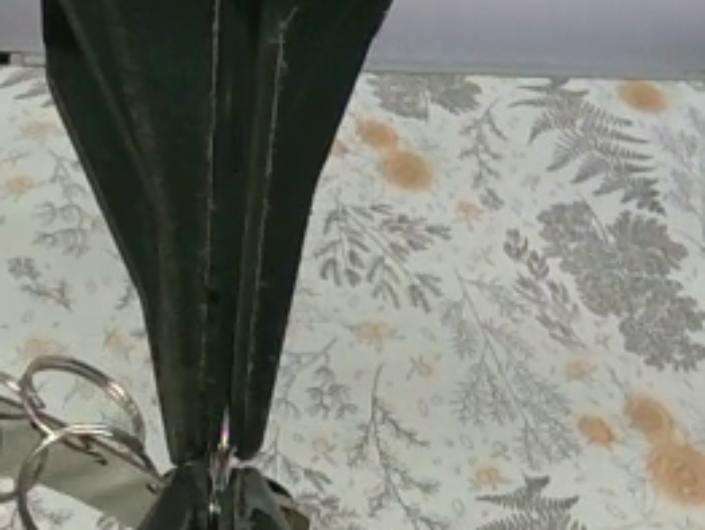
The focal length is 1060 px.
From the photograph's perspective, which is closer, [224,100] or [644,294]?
[224,100]

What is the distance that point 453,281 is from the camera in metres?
0.699

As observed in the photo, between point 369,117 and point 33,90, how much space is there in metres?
0.246

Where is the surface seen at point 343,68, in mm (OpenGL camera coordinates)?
(-2, 25, -140)

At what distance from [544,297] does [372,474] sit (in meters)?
0.193

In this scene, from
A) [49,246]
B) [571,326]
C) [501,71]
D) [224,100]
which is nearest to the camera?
[224,100]

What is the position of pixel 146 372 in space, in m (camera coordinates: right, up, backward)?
(-0.119, -0.062, -0.596)

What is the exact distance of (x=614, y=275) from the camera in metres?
0.735

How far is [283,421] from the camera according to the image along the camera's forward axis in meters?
0.594

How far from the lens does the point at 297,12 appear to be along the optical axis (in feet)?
0.438

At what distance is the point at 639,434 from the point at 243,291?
0.539 m

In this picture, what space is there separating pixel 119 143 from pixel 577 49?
0.840 metres

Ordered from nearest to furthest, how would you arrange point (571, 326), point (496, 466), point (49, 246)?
point (496, 466) < point (49, 246) < point (571, 326)

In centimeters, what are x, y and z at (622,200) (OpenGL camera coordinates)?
(19.2, 4.5, -79.2)

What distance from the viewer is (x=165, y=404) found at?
6.10 inches

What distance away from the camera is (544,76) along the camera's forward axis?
0.886m

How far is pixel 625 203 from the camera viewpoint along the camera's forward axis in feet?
2.593

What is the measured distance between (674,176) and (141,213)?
712 millimetres

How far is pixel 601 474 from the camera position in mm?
617

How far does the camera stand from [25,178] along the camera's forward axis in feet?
2.238

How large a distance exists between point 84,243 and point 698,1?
58.4 cm

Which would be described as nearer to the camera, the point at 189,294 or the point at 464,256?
the point at 189,294

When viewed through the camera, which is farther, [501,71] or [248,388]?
[501,71]
